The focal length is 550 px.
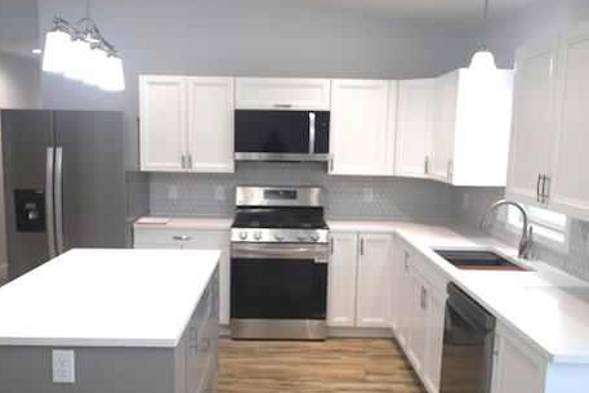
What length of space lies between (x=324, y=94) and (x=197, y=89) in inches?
39.0

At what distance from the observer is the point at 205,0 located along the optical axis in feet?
15.4

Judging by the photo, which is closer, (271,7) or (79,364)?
(79,364)

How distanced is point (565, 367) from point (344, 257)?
2.55 meters

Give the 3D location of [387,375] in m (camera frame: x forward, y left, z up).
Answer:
(3.71, -0.63, -1.21)

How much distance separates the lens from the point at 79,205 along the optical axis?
4.11 meters

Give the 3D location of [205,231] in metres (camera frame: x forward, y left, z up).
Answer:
(4.31, 0.70, -0.27)

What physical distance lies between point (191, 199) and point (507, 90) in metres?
2.66

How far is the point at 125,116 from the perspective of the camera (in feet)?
13.5

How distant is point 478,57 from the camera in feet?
11.6

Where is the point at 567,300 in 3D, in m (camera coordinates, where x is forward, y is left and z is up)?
(2.41, -1.18, -0.45)

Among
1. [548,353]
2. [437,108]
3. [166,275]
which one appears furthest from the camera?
[437,108]

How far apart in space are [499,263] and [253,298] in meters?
1.82

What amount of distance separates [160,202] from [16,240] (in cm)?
120

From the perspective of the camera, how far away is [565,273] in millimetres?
2919

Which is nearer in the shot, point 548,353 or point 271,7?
point 548,353

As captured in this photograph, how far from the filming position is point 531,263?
3164 millimetres

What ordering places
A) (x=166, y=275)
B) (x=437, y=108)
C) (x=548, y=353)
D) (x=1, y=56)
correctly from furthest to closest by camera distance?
(x=1, y=56) > (x=437, y=108) > (x=166, y=275) > (x=548, y=353)

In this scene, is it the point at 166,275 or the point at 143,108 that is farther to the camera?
the point at 143,108

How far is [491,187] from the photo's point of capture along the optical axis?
13.3 feet

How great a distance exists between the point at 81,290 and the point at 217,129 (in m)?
2.28

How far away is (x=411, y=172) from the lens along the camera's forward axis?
4.36 m

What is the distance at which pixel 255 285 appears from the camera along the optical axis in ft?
13.8
